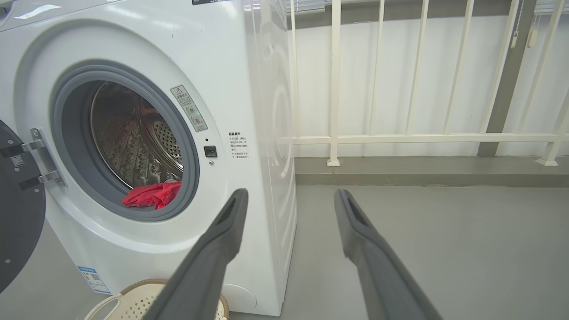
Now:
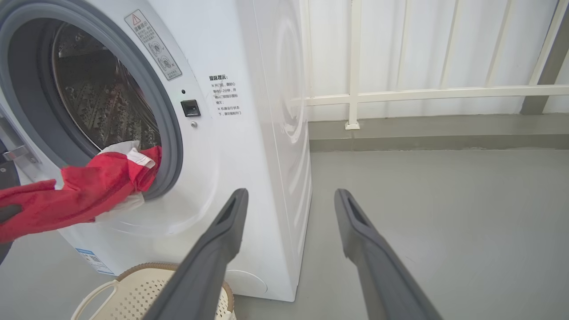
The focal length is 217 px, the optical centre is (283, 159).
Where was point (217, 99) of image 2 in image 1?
[232, 147]
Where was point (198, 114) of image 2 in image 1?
[215, 156]
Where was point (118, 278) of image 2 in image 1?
[122, 292]
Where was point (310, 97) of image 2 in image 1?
[297, 137]
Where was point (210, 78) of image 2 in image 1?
[229, 133]
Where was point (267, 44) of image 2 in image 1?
[267, 110]
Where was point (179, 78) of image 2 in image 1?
[205, 131]
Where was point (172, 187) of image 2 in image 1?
[184, 210]
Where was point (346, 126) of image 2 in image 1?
[328, 163]
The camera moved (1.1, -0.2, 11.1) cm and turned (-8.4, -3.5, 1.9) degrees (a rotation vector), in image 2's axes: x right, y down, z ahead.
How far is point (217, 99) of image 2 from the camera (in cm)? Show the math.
Same point in image 1: (232, 147)
Lens distortion: small
Corrected for the turn = (232, 147) rotated by (8.4, 3.5, -1.9) degrees = (244, 116)
Parallax in x = 244 - 217 = 27 px
Pixels from centre = 244 - 283 = -39 px
Depth = (focal length × move right - pixels from centre × move ahead) / parallax = (217 × 1.1 - (-39) × 11.1) / 27 = (238.7 - (-432.9)) / 27 = 671.6 / 27 = 24.9 cm
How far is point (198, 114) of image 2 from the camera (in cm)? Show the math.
Same point in image 1: (215, 156)
Lens distortion: small
Corrected for the turn = (215, 156) rotated by (8.4, 3.5, -1.9) degrees = (228, 126)
Parallax in x = 228 - 198 = 30 px
Pixels from centre = 228 - 283 = -55 px
Depth = (focal length × move right - pixels from centre × move ahead) / parallax = (217 × 1.1 - (-55) × 11.1) / 30 = (238.7 - (-610.5)) / 30 = 849.2 / 30 = 28.3 cm
